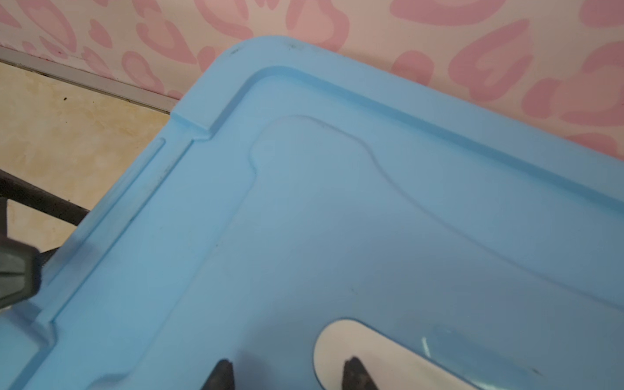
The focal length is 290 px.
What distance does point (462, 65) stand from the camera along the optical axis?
0.824ft

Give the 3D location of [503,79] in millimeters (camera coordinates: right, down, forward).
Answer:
(150, -85, 251)

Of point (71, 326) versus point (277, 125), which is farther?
point (277, 125)

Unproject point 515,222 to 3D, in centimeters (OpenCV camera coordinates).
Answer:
(7.9, 1.0, 12.3)

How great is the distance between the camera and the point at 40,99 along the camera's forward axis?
14.37 inches

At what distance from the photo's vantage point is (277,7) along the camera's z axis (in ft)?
0.846

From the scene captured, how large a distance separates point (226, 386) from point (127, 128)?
364 mm

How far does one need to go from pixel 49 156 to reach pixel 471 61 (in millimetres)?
451

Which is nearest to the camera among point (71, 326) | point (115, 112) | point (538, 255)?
point (71, 326)

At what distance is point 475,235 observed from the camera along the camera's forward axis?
12.0 centimetres

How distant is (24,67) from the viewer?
39.9 centimetres

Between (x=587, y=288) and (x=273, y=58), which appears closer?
(x=587, y=288)

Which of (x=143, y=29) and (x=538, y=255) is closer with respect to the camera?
(x=538, y=255)

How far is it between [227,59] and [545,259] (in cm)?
16.1

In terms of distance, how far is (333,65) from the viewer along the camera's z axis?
0.150 meters

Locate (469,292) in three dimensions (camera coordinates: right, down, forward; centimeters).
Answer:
(5.6, 3.3, 11.0)

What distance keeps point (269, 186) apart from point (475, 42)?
0.205 metres

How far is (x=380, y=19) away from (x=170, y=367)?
25.6 cm

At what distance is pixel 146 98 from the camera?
385 millimetres

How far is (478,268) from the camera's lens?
0.373ft

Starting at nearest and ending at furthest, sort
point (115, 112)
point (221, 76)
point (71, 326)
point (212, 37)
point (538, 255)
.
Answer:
point (71, 326) → point (538, 255) → point (221, 76) → point (212, 37) → point (115, 112)

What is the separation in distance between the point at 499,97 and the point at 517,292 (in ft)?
0.669

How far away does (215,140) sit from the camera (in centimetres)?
13.3
